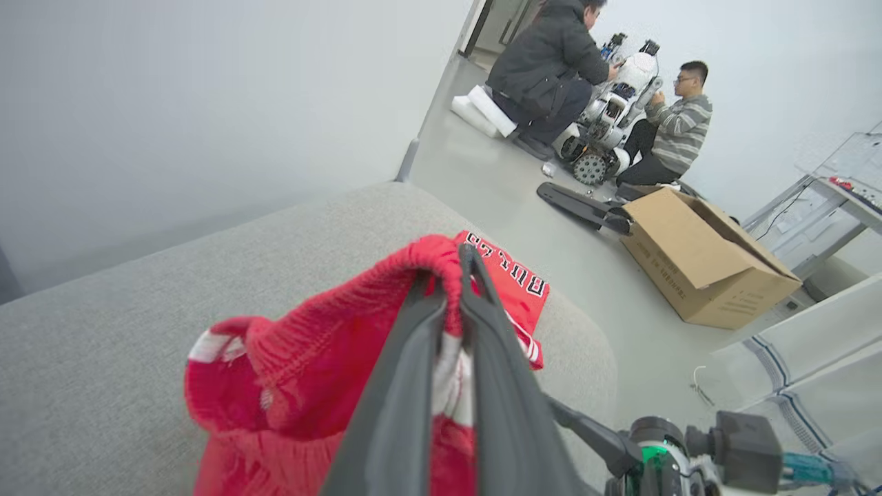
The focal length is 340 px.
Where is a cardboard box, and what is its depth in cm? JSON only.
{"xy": [721, 280], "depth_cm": 154.6}
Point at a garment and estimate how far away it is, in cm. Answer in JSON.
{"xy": [681, 119], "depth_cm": 262.9}
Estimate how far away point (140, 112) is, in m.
0.45
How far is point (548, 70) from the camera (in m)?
2.31
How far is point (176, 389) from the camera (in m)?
0.24
